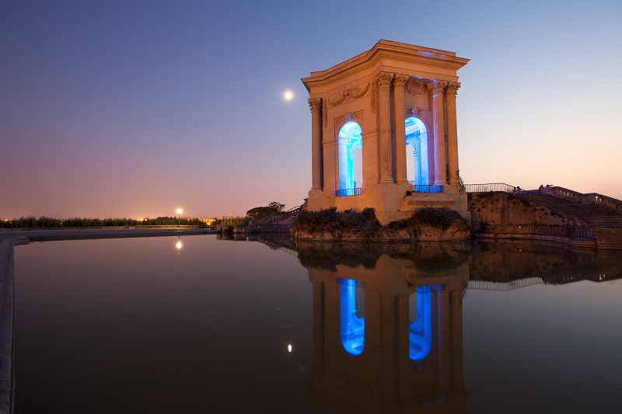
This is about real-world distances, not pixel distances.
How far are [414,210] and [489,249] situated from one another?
5733 millimetres

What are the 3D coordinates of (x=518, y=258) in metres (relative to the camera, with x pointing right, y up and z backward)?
(6.73, -1.66, -10.33)

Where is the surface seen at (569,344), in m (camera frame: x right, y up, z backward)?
(2.77, -1.48, -3.43)

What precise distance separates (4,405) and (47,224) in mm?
40590

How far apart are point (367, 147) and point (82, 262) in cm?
1669

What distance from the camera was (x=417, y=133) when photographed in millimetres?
24578

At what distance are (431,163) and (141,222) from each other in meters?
34.4

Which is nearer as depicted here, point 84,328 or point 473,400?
point 473,400

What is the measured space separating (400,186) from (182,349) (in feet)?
57.5

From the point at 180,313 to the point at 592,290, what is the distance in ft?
23.5

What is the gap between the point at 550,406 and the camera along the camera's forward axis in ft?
7.47

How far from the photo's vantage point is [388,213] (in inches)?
738

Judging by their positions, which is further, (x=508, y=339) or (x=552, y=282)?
(x=552, y=282)

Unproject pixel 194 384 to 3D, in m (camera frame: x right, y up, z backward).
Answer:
(-0.95, -1.45, -2.60)

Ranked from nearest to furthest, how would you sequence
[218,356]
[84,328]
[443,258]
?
[218,356] < [84,328] < [443,258]

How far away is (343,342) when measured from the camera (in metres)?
3.52

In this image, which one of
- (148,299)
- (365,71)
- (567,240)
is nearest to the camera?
(148,299)

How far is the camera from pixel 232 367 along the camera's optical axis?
2887 millimetres

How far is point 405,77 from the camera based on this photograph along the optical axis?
20000mm

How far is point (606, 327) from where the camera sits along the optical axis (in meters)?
3.98

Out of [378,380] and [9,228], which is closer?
[378,380]

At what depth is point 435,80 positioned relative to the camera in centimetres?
2100

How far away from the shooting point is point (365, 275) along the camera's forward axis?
725 centimetres
